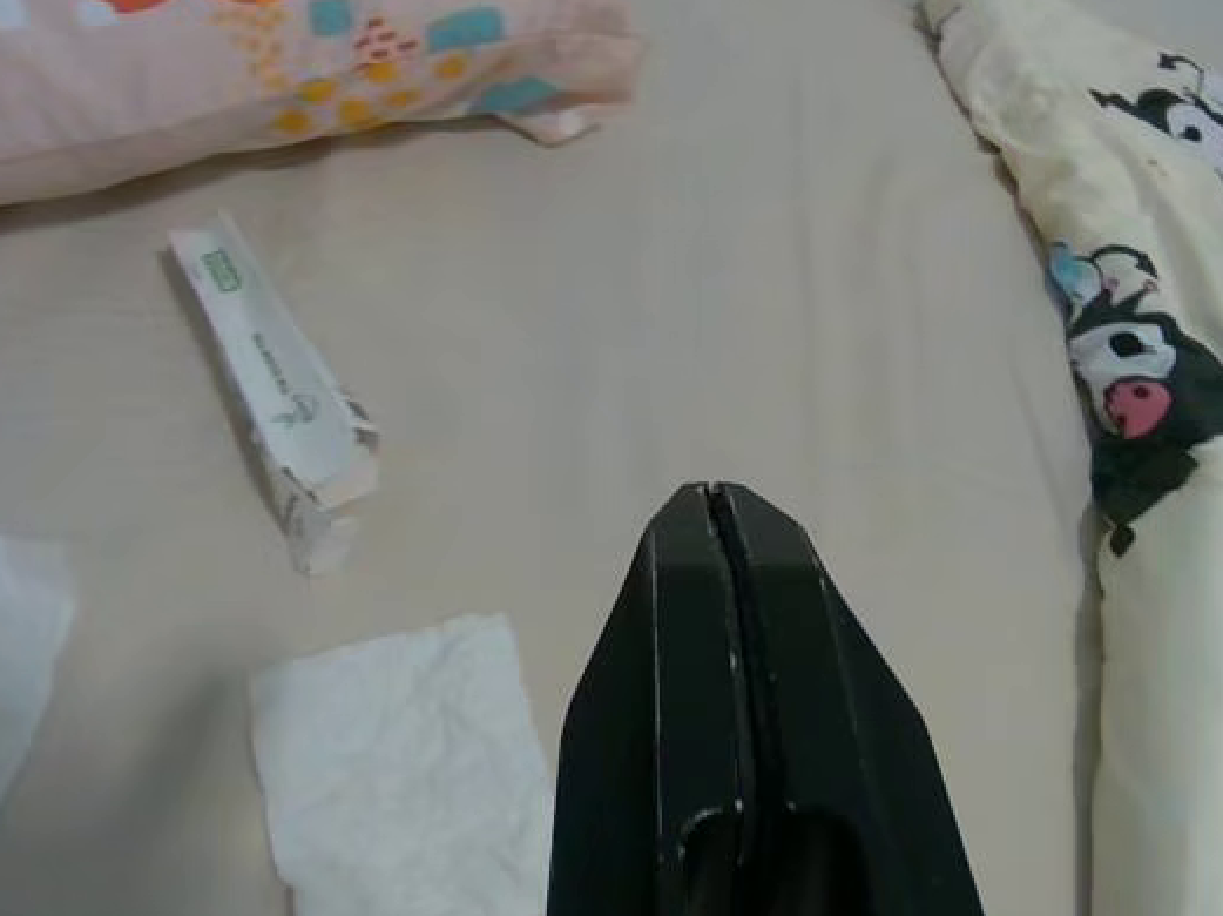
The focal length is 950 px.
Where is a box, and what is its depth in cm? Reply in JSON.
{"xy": [268, 386], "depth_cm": 35.6}
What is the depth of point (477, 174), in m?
0.490
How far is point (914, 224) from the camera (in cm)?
64.0
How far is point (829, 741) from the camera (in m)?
0.068
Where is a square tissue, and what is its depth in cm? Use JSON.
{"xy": [402, 785], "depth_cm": 32.2}
